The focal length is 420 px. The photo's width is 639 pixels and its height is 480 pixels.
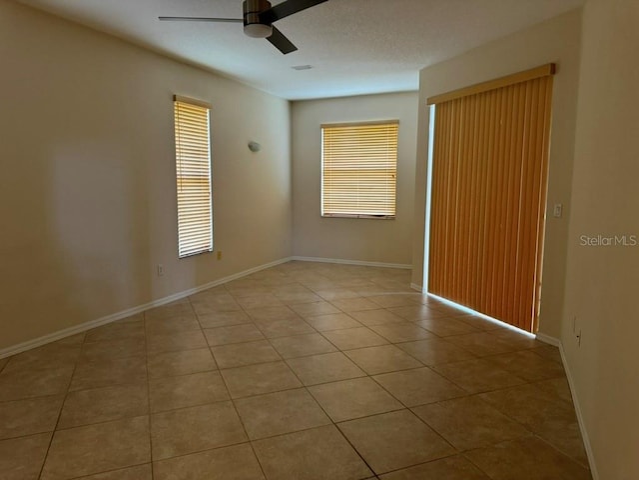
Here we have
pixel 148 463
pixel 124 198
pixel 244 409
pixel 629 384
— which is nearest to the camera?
pixel 629 384

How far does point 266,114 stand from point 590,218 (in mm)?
4923

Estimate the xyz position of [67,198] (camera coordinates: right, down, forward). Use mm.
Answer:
(-2144, -352, 3578)

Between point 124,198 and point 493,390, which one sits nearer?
point 493,390

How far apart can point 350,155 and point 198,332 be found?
411cm

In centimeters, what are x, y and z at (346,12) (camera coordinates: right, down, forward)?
(22, -179, 332)

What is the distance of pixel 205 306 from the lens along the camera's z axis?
15.0 ft

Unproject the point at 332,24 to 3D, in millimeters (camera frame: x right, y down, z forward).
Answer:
(114, -1826, 3570)

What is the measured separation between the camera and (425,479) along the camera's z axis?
1894 mm

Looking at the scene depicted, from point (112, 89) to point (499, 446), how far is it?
164 inches

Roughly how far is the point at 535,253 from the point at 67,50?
170 inches

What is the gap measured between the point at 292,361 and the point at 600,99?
2588 millimetres

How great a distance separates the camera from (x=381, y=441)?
2.17 m

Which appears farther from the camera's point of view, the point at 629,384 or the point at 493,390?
the point at 493,390

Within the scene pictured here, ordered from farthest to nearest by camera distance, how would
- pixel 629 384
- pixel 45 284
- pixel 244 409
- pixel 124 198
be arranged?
pixel 124 198, pixel 45 284, pixel 244 409, pixel 629 384

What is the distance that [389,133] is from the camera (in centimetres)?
653

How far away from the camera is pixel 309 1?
2295 mm

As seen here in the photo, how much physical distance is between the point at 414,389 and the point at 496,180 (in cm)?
222

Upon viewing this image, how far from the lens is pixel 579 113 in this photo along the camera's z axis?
307 cm

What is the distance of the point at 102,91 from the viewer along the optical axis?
3842 mm

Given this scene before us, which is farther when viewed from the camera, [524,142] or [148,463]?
[524,142]

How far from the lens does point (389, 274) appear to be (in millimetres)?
6273

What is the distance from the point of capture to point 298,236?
7.39 m
